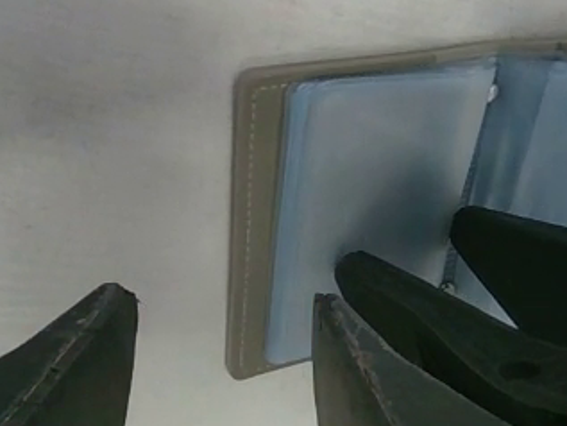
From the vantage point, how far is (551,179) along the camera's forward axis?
248mm

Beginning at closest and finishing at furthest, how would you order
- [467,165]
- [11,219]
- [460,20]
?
[11,219] < [460,20] < [467,165]

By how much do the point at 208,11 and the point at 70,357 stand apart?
11.1cm

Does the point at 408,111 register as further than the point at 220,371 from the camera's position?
No

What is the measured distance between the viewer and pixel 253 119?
0.685 ft

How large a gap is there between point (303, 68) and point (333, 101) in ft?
0.045

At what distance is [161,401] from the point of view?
0.246 metres

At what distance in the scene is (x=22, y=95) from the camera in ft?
0.590

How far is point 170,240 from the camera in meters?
0.218

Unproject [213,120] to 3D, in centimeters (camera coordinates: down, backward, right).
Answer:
(-2.4, -20.5, -1.9)

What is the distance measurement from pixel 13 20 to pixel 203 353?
11.9cm

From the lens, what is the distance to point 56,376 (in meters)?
0.096

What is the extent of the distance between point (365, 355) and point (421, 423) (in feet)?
0.078

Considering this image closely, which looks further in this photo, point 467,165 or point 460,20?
point 467,165

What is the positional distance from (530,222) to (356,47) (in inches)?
2.88

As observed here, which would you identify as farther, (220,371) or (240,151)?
(220,371)

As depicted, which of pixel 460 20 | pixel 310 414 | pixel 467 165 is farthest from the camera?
pixel 310 414

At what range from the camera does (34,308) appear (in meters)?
0.210

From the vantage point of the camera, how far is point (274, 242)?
23.3cm

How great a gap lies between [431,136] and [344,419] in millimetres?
152

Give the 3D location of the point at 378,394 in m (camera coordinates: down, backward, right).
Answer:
(0.021, -0.091, 0.011)

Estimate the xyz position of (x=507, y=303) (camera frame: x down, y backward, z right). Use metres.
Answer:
(0.028, -0.244, 0.069)

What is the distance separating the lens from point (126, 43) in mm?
185
